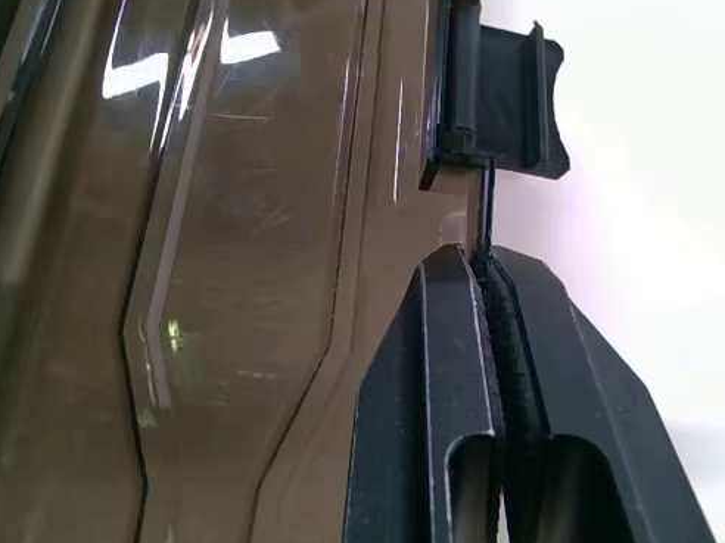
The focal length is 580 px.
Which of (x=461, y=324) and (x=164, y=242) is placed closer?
(x=461, y=324)

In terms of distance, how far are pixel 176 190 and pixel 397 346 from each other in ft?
0.228

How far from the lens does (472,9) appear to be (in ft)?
0.351

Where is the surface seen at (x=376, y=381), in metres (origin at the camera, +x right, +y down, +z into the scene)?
(0.002, 0.013, 0.068)

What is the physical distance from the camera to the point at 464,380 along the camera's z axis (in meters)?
0.063

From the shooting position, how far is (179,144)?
122 millimetres

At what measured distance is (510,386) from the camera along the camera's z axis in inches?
2.49

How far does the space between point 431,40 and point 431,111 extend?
0.063 ft

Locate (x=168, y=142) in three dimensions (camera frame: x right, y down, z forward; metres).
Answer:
(-0.041, -0.027, 0.122)

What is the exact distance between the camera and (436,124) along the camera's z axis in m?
0.100

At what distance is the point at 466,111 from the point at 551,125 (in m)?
0.018

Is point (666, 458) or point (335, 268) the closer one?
point (666, 458)

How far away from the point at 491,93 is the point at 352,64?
1.71 inches

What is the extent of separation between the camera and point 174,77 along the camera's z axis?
127 millimetres

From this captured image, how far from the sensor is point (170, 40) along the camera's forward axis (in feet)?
0.423

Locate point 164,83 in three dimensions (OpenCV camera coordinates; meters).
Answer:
(-0.043, -0.041, 0.126)

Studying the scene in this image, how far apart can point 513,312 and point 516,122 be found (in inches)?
1.83

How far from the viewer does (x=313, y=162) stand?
0.126m

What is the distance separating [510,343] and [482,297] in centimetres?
1.0

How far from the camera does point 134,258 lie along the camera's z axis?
11.3 cm

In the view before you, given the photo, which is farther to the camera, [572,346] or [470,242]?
[470,242]
